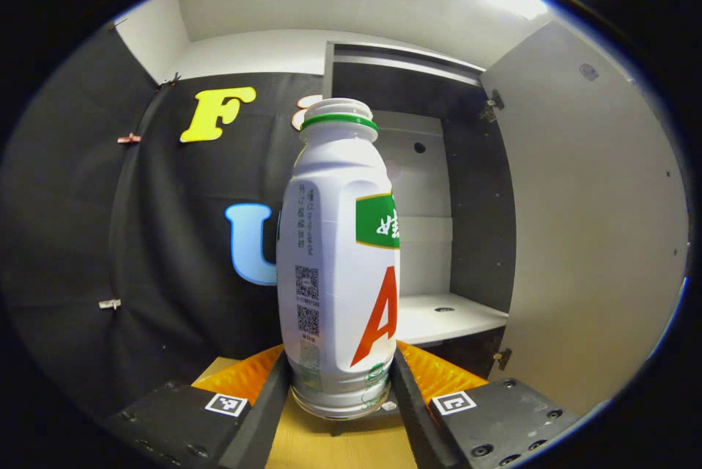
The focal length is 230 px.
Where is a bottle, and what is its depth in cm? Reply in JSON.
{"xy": [338, 260], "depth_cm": 8.9}
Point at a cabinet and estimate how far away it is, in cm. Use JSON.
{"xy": [457, 208], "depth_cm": 59.5}
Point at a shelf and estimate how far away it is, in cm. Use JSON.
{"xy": [442, 318], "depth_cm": 39.6}
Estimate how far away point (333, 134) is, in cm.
9.8
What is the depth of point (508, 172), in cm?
37.3
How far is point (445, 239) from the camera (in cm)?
61.8
